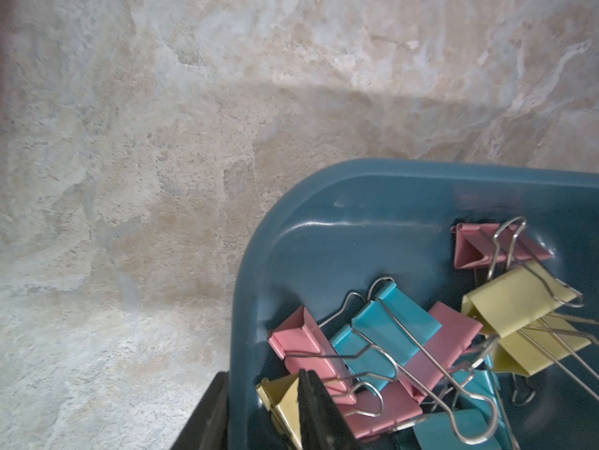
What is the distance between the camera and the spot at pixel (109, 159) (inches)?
4in

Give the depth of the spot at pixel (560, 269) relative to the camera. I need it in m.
0.19m

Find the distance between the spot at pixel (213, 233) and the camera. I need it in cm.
13cm

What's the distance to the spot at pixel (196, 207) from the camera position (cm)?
13cm

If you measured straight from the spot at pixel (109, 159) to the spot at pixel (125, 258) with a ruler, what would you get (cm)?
5cm

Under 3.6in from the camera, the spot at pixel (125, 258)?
No

